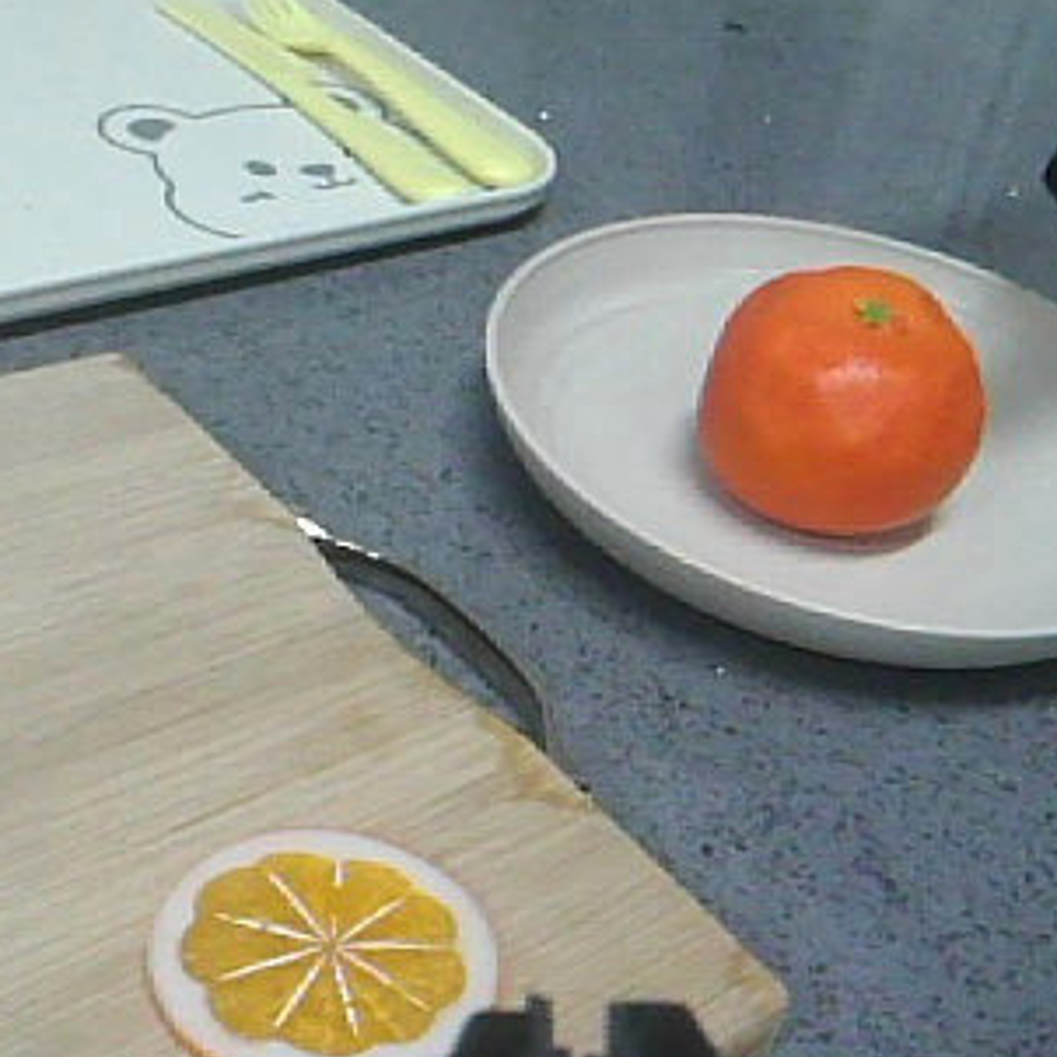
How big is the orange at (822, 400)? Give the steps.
True span ≈ 7.1 cm
Edge pixels: (701, 400), (985, 400)
Span in the image = 985 − 701 = 284 px
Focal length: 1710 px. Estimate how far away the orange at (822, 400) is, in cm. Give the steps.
Depth = focal length × true span ÷ span in the image = 1710 × 7.1 ÷ 284 = 42.8 cm
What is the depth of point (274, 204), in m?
0.53
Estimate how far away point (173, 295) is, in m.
0.48
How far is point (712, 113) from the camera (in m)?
0.66
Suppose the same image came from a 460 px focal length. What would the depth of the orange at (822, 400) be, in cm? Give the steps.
Depth = focal length × true span ÷ span in the image = 460 × 7.1 ÷ 284 = 11.5 cm
